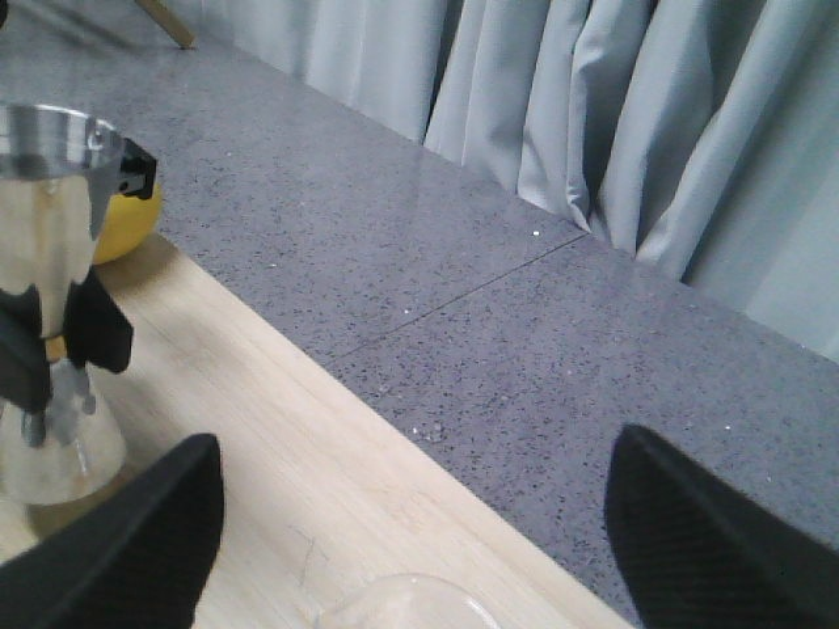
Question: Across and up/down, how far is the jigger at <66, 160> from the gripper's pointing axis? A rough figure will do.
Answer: Left 10 centimeters; up 4 centimeters

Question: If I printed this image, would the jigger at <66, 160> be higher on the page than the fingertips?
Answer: Yes

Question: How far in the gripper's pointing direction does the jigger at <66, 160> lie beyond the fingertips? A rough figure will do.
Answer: ~8 centimeters

